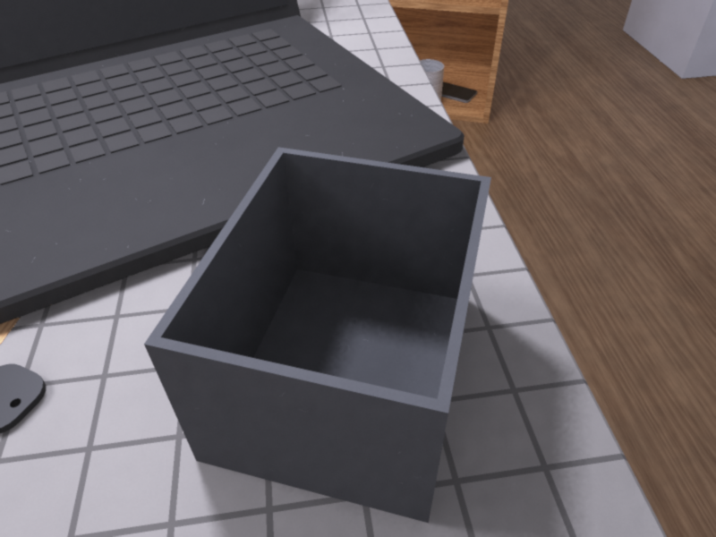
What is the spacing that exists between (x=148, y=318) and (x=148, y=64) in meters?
0.229

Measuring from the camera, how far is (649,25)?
1.900 m

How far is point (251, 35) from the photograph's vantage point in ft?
1.421

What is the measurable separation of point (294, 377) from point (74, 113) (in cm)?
28.8

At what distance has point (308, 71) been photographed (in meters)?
0.386

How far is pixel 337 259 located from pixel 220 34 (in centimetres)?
27.3

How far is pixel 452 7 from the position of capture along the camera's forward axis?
141.3 cm

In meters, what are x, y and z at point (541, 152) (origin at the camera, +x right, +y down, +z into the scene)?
(0.485, -0.306, 1.493)

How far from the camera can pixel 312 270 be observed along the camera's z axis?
26.0 centimetres

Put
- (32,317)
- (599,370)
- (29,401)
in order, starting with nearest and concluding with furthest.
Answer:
(29,401), (32,317), (599,370)

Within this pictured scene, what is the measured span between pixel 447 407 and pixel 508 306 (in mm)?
121

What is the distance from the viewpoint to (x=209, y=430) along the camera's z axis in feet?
0.585

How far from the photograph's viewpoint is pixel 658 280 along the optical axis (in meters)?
1.153

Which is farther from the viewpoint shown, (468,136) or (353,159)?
(468,136)

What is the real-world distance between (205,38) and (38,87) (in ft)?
0.404

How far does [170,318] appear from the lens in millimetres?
159

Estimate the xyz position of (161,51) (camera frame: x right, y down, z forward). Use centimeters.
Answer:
(-14.4, -15.9, 41.5)

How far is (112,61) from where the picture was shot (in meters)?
0.404

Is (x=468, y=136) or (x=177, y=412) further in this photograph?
(x=468, y=136)

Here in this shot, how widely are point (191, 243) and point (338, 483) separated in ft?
0.462

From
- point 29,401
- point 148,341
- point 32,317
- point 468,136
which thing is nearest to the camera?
point 148,341

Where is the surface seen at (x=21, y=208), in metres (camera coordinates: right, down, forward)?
(-0.168, -0.030, 0.283)

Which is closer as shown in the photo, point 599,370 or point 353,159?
point 353,159
